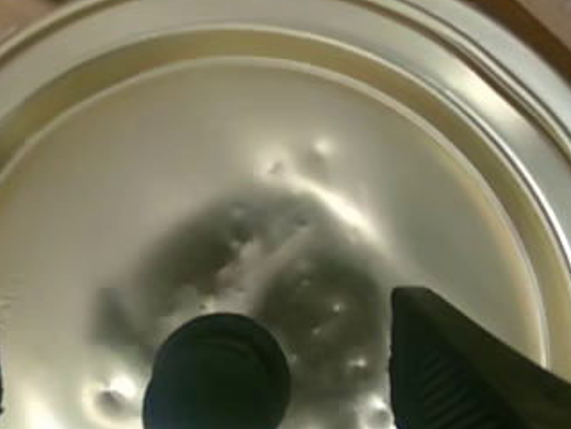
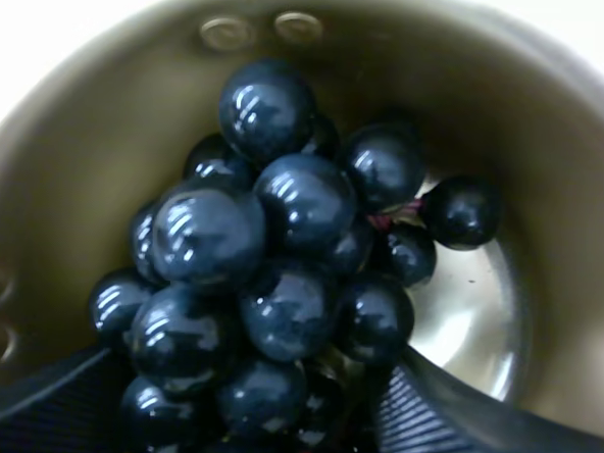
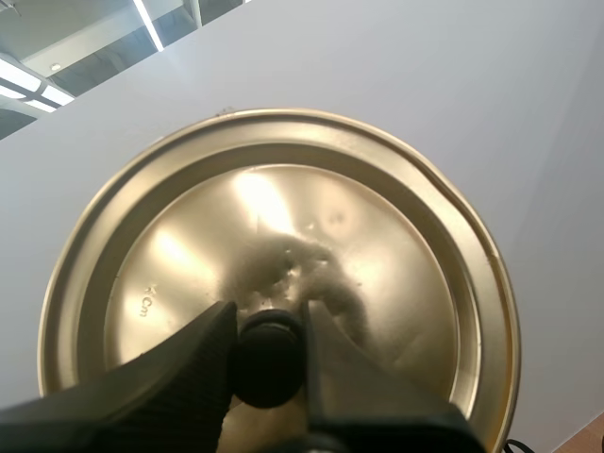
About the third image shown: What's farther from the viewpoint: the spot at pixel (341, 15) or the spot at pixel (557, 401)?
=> The spot at pixel (557, 401)
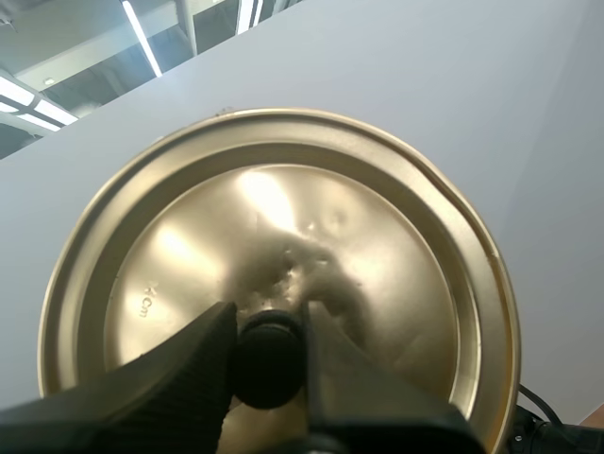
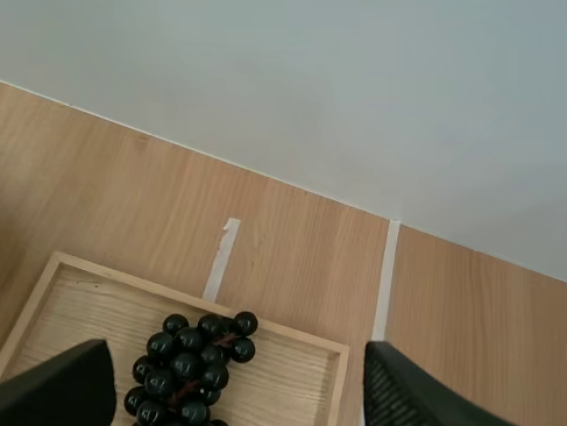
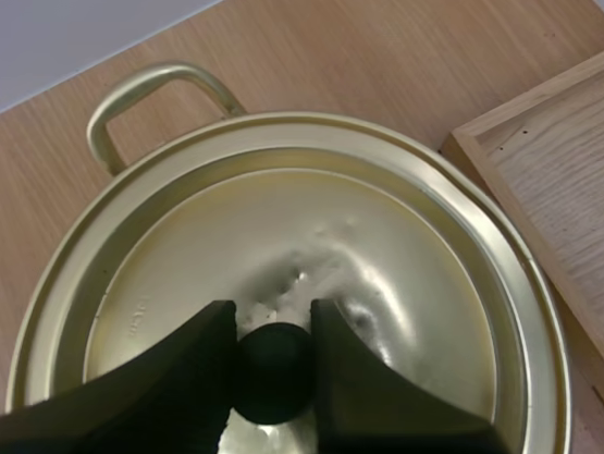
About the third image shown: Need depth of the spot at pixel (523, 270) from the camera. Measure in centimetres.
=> About 52.8 cm
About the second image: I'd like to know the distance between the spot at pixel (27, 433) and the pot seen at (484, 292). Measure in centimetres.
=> About 11.8 cm
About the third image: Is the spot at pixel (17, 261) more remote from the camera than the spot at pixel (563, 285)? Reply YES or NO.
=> NO
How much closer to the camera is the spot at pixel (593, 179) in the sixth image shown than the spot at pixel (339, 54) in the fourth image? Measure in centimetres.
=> 24.5 cm
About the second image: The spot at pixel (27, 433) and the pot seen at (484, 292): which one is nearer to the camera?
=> The spot at pixel (27, 433)
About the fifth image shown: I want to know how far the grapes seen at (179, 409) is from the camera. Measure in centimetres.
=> About 31.0 cm
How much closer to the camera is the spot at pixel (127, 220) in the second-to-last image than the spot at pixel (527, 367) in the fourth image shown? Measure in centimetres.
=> 16.9 cm
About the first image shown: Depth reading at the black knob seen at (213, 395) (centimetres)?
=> About 12.3 cm
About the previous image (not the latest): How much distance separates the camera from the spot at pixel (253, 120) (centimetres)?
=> About 40.4 cm
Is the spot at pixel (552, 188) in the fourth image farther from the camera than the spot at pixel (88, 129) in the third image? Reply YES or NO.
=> YES
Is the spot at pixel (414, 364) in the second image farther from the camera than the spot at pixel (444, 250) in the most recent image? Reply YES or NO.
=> NO
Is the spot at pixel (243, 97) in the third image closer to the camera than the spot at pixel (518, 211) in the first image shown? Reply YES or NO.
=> NO
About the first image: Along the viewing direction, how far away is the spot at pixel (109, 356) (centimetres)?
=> About 15.2 cm
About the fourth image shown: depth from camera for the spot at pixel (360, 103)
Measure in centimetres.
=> About 46.1 cm
